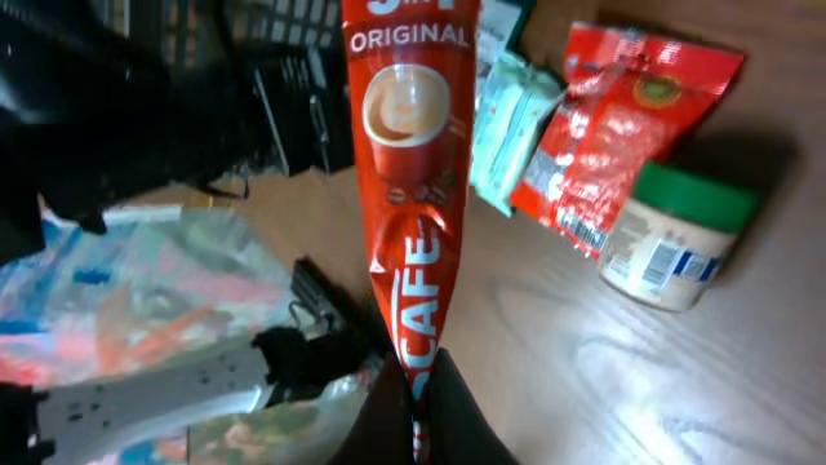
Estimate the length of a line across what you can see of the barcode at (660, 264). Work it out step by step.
True size: about 2.6 cm
Endpoints: (652, 283), (670, 246)
Size in pixels = sqrt((670 - 652)^2 + (283 - 246)^2) = 41 px
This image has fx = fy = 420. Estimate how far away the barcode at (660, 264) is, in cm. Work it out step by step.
Depth = focal length * true size / size in pixels = 420 * 2.6 / 41 = 26.6 cm
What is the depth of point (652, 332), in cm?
32.2
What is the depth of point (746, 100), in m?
0.268
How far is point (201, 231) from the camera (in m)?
0.969
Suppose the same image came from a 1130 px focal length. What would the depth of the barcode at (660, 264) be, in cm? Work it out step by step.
Depth = focal length * true size / size in pixels = 1130 * 2.6 / 41 = 71.7 cm
